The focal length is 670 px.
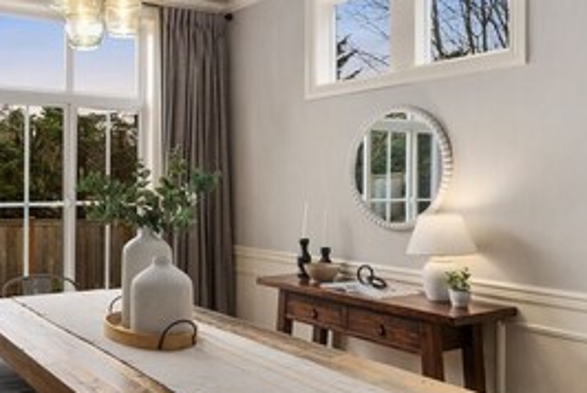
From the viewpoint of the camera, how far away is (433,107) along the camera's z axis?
144 inches

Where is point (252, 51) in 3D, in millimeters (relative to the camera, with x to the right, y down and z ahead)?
(-311, -1026, 4793)

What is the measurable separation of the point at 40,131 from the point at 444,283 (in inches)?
102

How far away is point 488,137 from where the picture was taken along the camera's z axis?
3.43m

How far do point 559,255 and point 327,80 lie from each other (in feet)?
5.74

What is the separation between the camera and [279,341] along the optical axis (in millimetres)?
2529

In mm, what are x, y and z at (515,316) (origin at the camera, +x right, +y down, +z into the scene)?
(951, 534, 3285)

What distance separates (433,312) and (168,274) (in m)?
1.26

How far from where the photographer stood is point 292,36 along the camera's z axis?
4.48 m

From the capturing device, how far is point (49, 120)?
4.21 metres

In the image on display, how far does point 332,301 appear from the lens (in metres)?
3.58

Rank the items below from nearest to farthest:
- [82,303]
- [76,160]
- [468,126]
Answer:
[82,303] < [468,126] < [76,160]

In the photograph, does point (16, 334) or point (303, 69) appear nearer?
point (16, 334)

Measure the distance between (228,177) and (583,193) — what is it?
2.45 meters

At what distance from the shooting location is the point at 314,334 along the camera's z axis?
4102mm

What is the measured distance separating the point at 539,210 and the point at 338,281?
45.8 inches

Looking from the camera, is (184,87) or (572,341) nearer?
(572,341)

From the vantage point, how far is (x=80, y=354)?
2.18m

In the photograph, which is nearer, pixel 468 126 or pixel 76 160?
pixel 468 126

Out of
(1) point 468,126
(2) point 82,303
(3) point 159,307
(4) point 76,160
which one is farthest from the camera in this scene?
(4) point 76,160

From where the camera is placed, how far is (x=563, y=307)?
317 cm

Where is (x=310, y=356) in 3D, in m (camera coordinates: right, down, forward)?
(0.04, 0.54, 2.34)

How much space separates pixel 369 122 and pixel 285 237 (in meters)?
1.02
